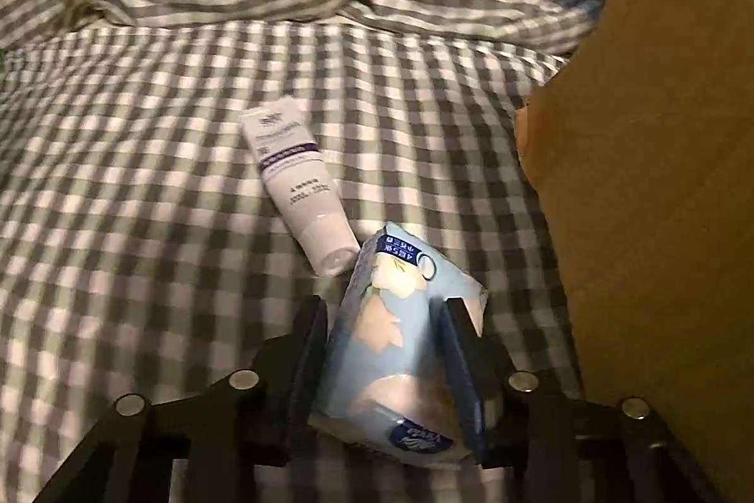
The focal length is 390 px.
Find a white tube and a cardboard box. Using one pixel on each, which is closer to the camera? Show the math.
White tube: pixel (294, 172), depth: about 16.9 cm
Cardboard box: pixel (702, 158), depth: about 6.6 cm
Compare the depths: 6.6 < 16.9
Answer: cardboard box
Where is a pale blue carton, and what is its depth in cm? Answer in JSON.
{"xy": [384, 393], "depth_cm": 9.8}
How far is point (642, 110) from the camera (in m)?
0.086
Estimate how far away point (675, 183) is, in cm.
7.5
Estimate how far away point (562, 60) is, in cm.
28.2
